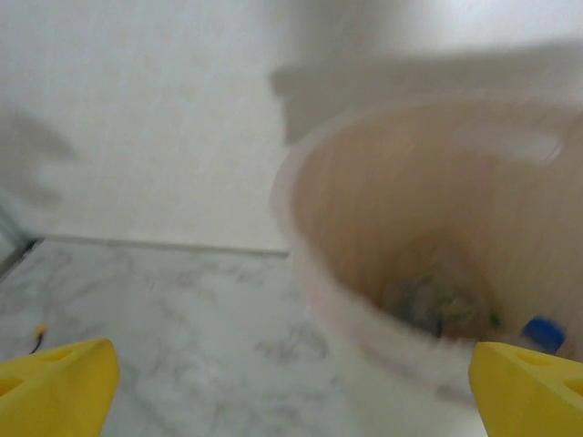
The separation between the fingertips and the blue-capped bottle measures 15 in.
With respect to the fingers, the blurred bin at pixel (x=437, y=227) is located on the right.
The estimated depth of the blurred bin from the camera is 16 in.
